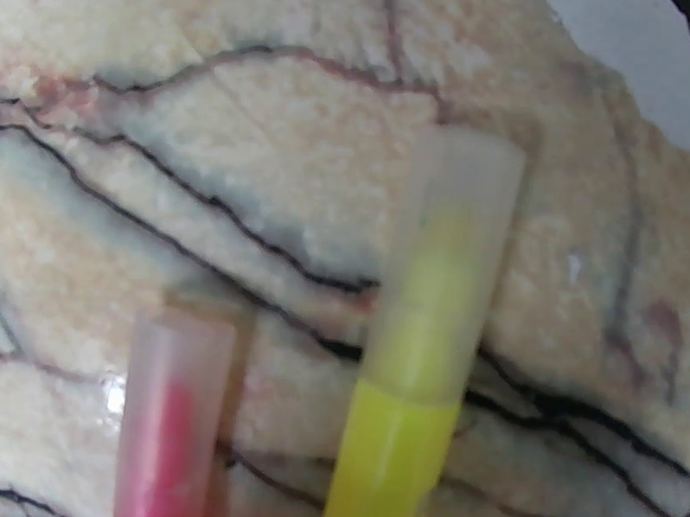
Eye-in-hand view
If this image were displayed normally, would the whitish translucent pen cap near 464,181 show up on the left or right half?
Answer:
right
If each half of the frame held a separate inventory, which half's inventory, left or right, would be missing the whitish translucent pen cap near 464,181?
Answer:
left
